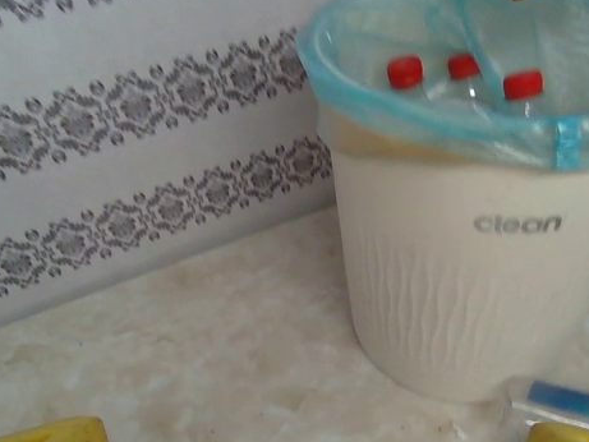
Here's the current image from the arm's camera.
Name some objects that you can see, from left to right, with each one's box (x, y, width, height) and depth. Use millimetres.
1. clear plastic bottle: [386, 55, 41, 43]; 432 mm
2. clear plastic bottle: [425, 52, 66, 53]; 456 mm
3. clear plastic bottle: [503, 70, 41, 48]; 402 mm

